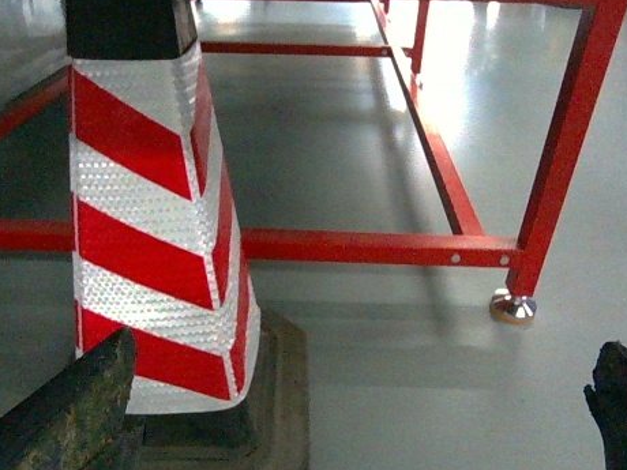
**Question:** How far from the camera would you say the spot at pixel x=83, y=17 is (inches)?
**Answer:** 18.6in.

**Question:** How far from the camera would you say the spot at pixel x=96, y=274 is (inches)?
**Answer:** 22.9in.

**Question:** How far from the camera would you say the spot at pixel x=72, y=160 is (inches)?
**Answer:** 20.9in.

